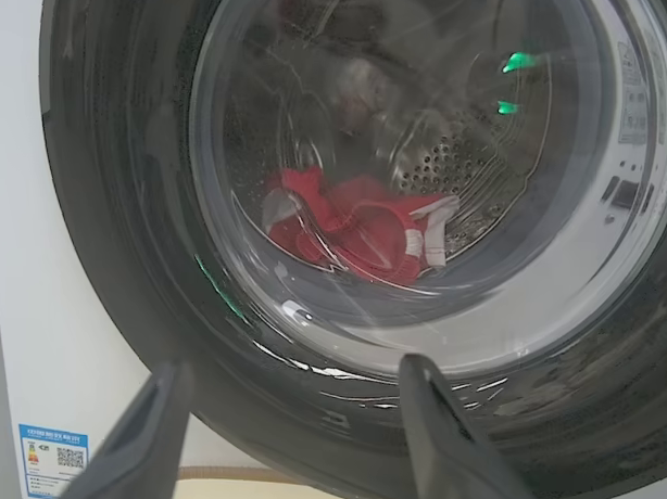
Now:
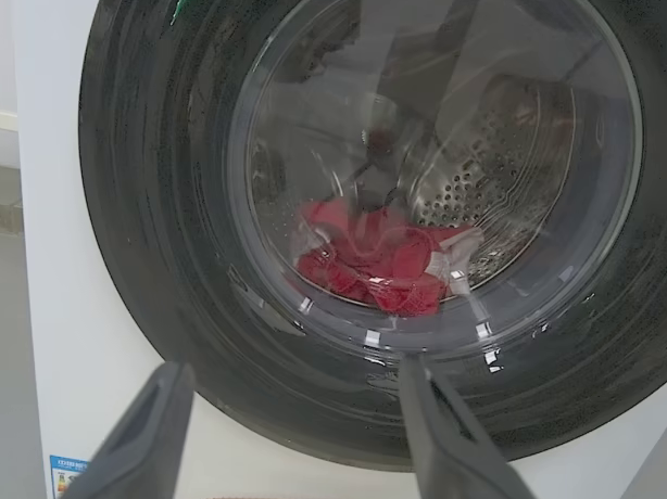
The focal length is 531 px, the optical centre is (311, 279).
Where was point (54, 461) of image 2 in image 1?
[24, 430]
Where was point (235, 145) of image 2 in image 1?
[203, 114]
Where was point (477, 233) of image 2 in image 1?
[451, 202]
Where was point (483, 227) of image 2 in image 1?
[460, 198]
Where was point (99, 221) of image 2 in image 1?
[63, 192]
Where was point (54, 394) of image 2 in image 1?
[25, 368]
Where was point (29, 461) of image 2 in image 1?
[4, 435]
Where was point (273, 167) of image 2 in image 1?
[244, 127]
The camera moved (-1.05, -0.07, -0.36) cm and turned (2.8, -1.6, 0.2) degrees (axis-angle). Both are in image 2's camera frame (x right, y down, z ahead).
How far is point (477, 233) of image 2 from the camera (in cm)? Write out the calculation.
Same point in image 1: (451, 202)
Lens distortion: small
With the camera's turn undone = (451, 202) rotated by (-2.8, 1.6, -0.2) degrees = (466, 227)
Shift in x = 466 - 477 = -11 px
Pixels from centre = 466 - 311 = 155 px
Depth = (focal length × move right - pixels from centre × move ahead) / shift = (531 × (-1.05) - 155 × (-0.36)) / (-11) = (-557.55 - (-55.8)) / (-11) = -501.75 / (-11) = 45.6 cm
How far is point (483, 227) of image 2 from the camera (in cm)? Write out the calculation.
Same point in image 1: (460, 198)
Lens distortion: small
With the camera's turn undone = (460, 198) rotated by (-2.8, 1.6, -0.2) degrees = (475, 223)
Shift in x = 475 - 483 = -8 px, too small to triangulate
Estimated depth ≈ 45.9 cm
